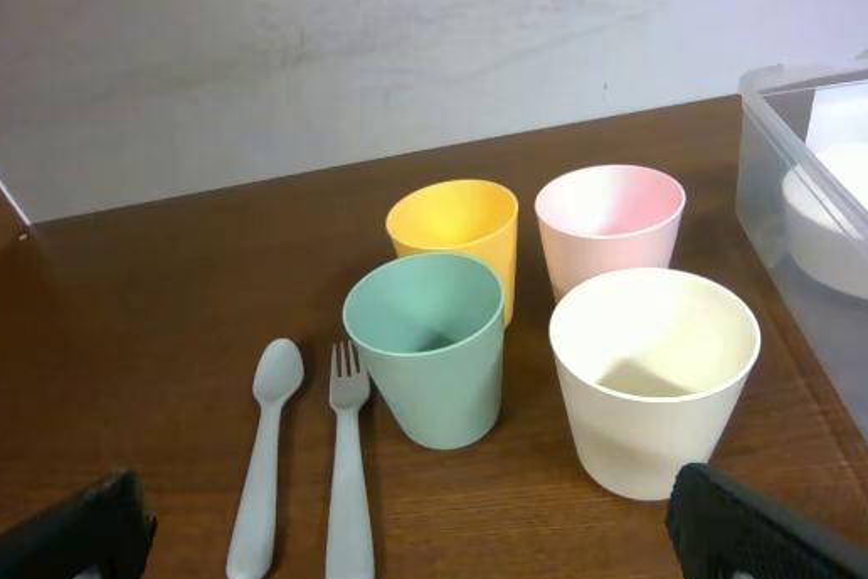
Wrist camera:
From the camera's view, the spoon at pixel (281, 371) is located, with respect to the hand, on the left.
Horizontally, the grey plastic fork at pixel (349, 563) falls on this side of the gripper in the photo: left
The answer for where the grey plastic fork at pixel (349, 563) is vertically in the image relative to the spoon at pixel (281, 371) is down.
